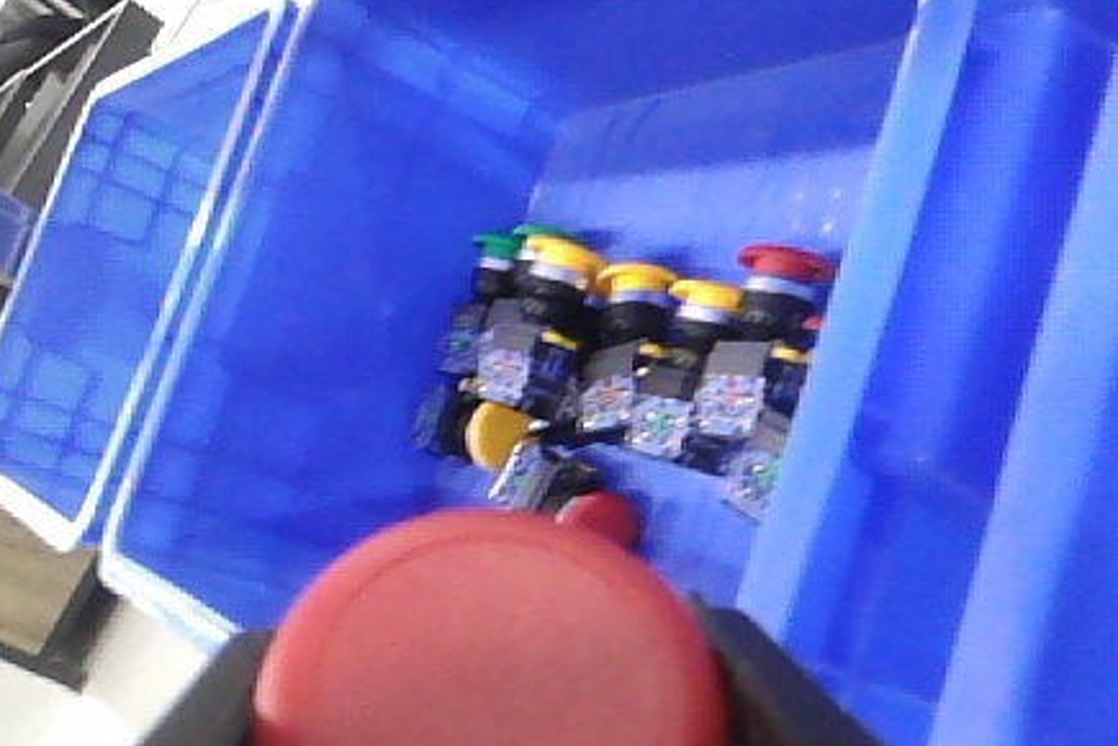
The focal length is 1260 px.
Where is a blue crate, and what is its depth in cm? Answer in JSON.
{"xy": [52, 410], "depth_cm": 97.7}
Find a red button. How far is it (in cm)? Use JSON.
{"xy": [492, 703], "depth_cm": 8.9}
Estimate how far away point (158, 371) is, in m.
0.621
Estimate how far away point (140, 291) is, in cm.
100.3
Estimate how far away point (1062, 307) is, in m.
0.211
